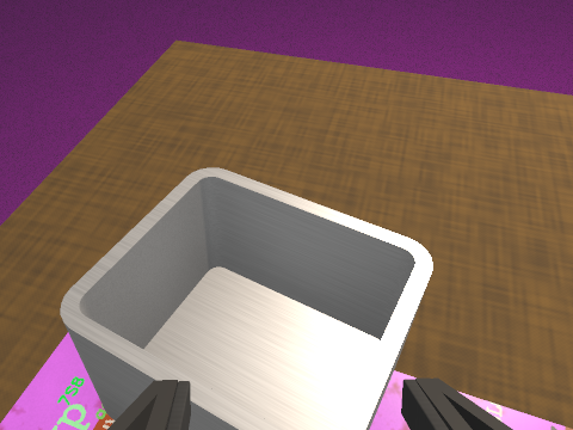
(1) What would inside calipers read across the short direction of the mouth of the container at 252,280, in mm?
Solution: 76 millimetres
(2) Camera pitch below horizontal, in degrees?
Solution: 44°
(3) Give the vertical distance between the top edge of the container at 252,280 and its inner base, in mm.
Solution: 56 millimetres
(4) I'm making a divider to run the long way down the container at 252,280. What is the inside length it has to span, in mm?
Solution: 87 millimetres
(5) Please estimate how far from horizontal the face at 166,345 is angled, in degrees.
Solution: 0°
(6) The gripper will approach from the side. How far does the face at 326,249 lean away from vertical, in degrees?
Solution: 0°
